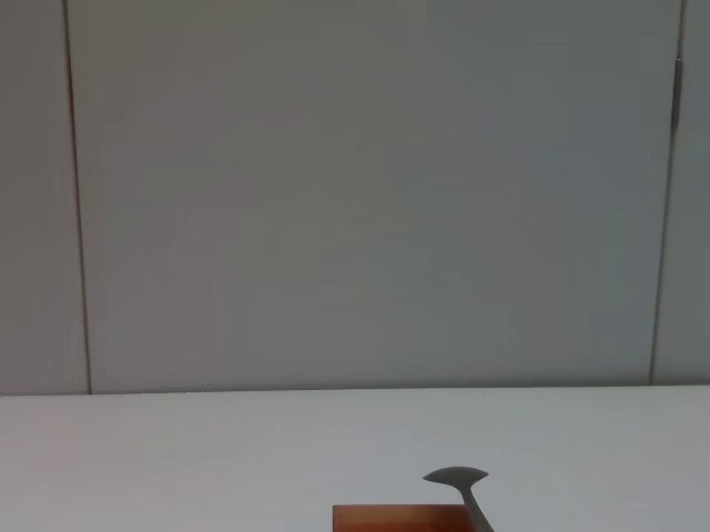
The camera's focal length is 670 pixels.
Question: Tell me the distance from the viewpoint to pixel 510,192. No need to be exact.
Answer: roughly 18 inches

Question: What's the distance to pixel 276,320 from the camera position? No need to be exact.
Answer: roughly 18 inches

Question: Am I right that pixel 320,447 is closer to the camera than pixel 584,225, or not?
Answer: yes

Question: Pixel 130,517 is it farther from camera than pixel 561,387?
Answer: no

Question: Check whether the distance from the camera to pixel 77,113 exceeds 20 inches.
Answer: no

